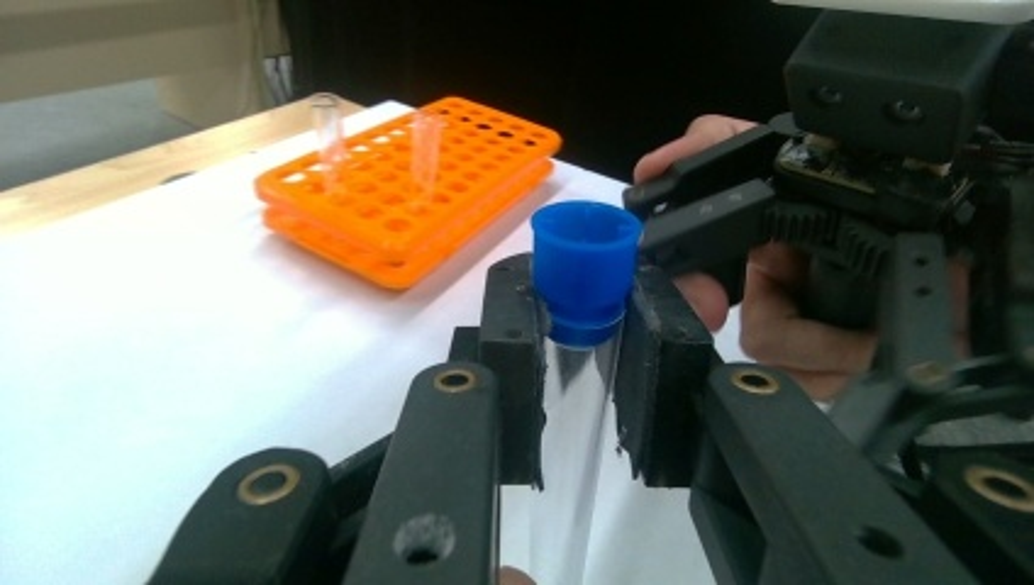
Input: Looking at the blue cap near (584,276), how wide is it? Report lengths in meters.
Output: Just about 0.018m.
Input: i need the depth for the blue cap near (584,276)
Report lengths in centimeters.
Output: Approximately 9.0cm.
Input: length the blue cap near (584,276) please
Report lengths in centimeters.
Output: I make the blue cap near (584,276) about 2.8cm.
